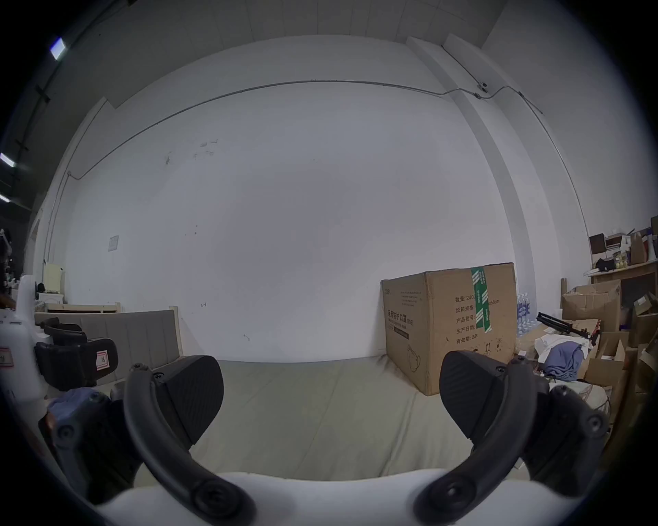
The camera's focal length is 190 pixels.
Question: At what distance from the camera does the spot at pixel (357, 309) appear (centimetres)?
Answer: 124

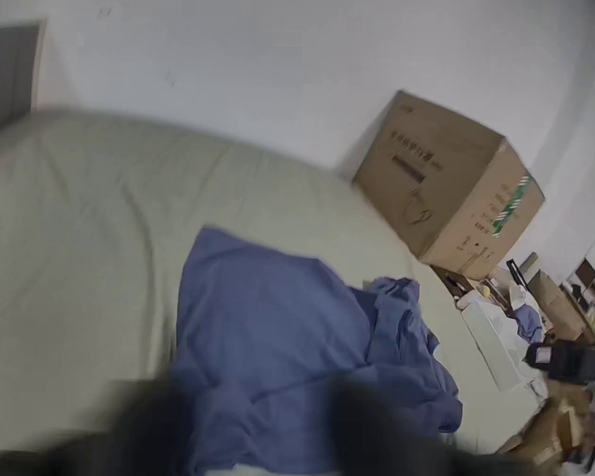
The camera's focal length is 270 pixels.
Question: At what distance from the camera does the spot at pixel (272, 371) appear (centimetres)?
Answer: 29

